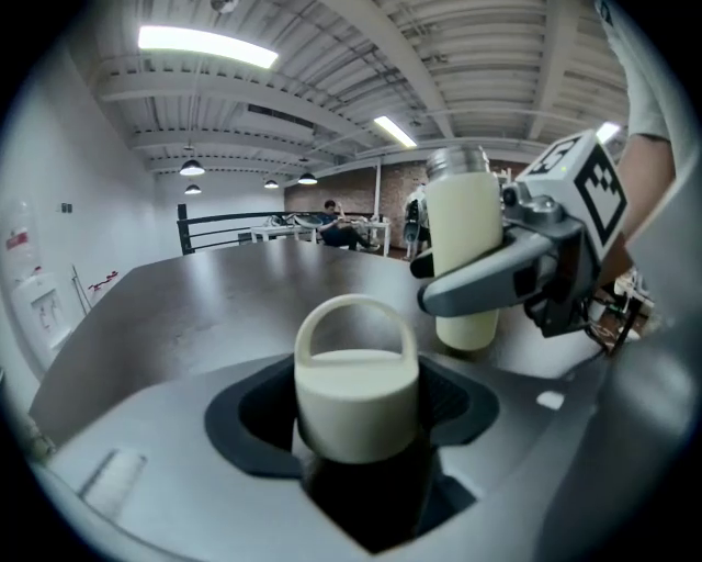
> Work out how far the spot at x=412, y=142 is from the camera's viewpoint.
2.34 m
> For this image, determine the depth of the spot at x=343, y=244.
2.60 m
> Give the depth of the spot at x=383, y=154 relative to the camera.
3.57 m
